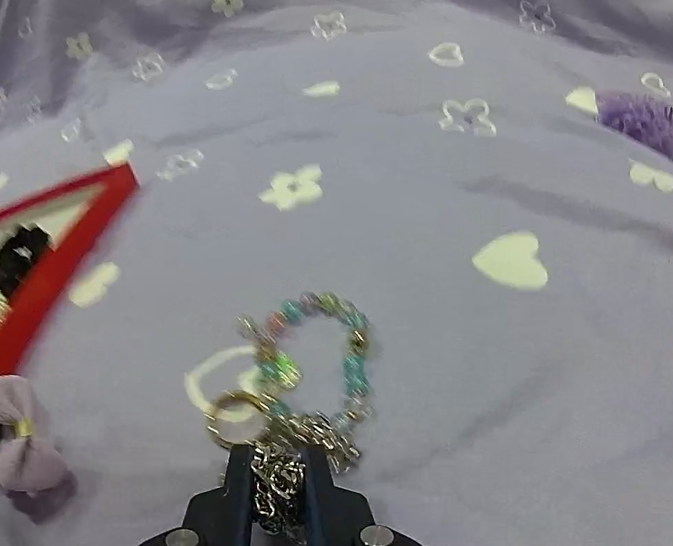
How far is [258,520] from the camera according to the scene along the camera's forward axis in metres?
0.10

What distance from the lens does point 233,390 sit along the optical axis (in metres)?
0.16

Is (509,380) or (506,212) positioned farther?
(506,212)

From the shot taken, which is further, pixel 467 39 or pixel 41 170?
pixel 41 170

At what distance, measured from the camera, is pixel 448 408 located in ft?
0.46

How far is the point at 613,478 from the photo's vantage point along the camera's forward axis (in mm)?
105

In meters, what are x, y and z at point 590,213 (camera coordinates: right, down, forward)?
(0.140, -0.038, 0.202)

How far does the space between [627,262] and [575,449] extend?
10.8cm

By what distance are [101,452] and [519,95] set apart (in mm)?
392

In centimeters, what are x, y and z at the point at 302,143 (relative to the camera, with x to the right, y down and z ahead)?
(-2.4, -10.0, 31.6)

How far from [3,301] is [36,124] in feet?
1.50

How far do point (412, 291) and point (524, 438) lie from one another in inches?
3.29

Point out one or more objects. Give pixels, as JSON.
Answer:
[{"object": "pastel bead bracelet", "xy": [320, 351]}]

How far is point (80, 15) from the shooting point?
466 mm

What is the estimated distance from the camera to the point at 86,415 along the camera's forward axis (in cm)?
16.0

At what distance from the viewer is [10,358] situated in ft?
0.63

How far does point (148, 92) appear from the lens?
47.9 centimetres

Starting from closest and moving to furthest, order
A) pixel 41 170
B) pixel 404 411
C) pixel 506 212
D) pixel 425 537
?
pixel 425 537 → pixel 404 411 → pixel 506 212 → pixel 41 170
